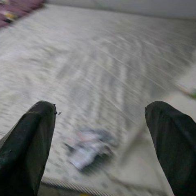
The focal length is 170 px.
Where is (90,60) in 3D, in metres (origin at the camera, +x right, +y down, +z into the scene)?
(-0.029, -0.147, 0.651)

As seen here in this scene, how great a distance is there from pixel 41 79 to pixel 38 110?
18.66 inches

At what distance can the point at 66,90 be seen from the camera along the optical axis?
49.1cm

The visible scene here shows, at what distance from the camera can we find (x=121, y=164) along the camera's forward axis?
309 millimetres

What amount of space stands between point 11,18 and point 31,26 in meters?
0.137

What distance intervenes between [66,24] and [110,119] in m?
0.744

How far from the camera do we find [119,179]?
297 mm

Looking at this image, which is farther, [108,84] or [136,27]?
[136,27]

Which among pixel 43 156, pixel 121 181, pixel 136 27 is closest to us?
pixel 43 156

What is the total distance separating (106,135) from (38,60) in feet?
1.375

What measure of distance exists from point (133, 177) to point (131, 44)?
660mm

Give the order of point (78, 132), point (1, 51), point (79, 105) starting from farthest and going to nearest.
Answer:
point (1, 51)
point (79, 105)
point (78, 132)

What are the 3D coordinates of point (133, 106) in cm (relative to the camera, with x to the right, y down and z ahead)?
(9.6, 2.4, 46.6)

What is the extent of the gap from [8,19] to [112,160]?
97.0cm

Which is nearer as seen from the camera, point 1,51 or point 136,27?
point 1,51

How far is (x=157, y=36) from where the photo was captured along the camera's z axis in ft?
3.020

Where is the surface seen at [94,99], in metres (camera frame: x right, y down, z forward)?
(-0.012, 0.006, 0.470)

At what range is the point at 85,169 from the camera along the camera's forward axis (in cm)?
30.9

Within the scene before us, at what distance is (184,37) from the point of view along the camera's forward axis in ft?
3.111

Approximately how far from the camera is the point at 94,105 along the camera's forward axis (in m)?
0.451

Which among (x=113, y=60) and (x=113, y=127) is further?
(x=113, y=60)

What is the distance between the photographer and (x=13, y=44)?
71.8cm

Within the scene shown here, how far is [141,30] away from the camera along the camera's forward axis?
976 mm
